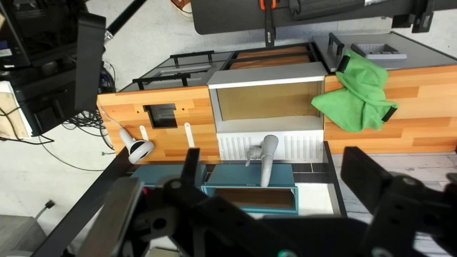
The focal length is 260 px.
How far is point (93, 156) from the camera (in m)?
1.878
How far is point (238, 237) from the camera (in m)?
0.078
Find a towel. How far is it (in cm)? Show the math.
Pixel: (368, 92)
Edges: (338, 126), (380, 67)
Span in the image = √((380 - 338)² + (126 - 67)²) = 72 px
Actual span ≈ 18.7 cm
Distance = focal length × actual span / span in the image = 260 × 18.7 / 72 = 67.5 cm
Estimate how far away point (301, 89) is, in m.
0.825
